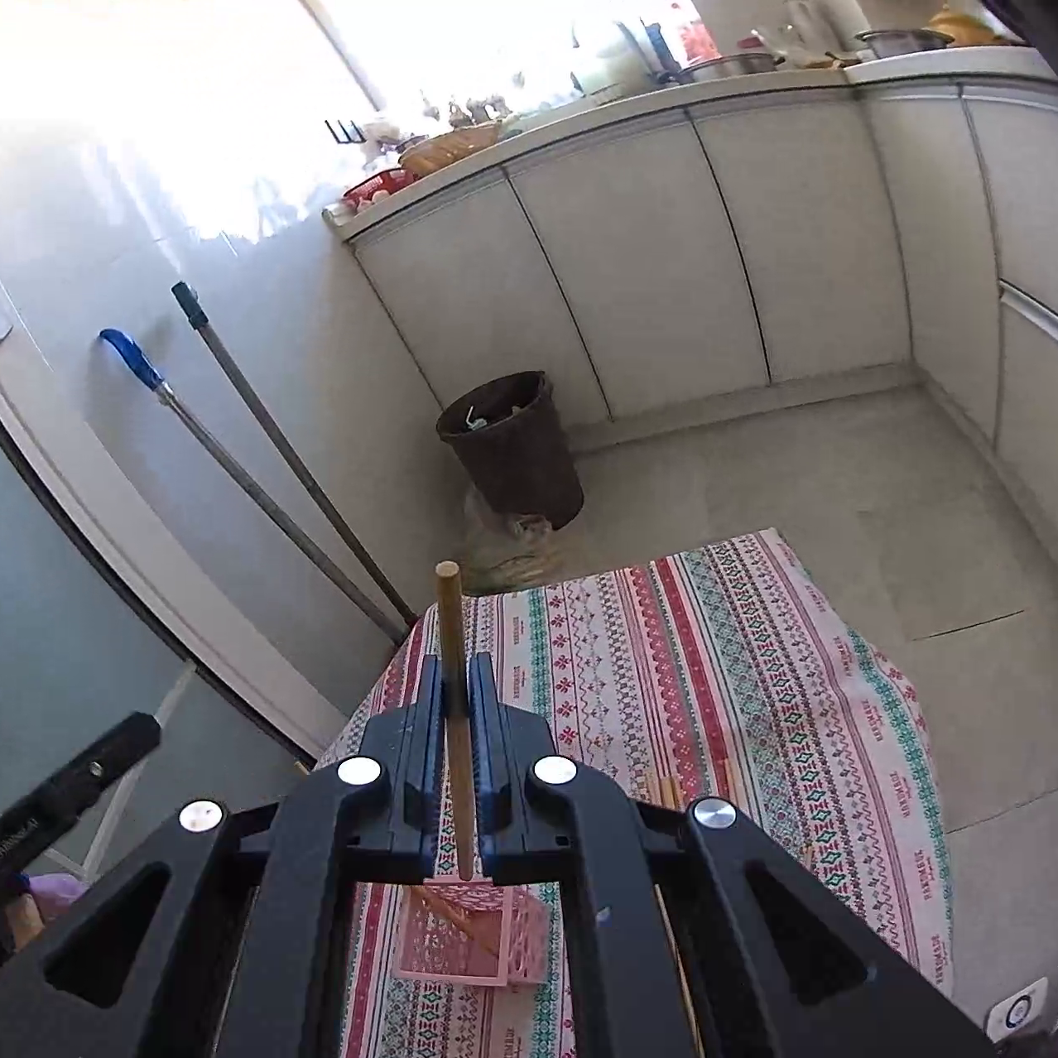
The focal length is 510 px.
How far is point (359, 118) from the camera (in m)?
1.136
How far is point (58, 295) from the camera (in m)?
0.432
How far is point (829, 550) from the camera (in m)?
0.704
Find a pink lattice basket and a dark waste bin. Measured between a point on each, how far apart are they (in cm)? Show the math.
Pink lattice basket: at (509, 920), depth ≈ 24.3 cm
Dark waste bin: at (518, 461), depth ≈ 98.5 cm
Difference across the image ≈ 40.0 cm
Depth difference = 98.5 − 24.3 = 74.2 cm
Straight-line distance = √(difference across the image² + depth difference²) = √(40.0² + 74.2²) = 84.3 cm
